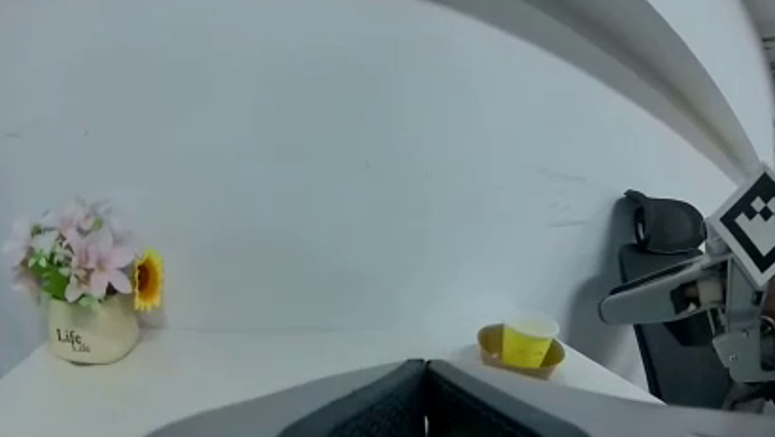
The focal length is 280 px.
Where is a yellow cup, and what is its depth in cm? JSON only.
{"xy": [530, 335], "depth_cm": 33.2}
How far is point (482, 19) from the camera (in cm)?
46.3
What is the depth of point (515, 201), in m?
0.538
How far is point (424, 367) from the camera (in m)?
0.100
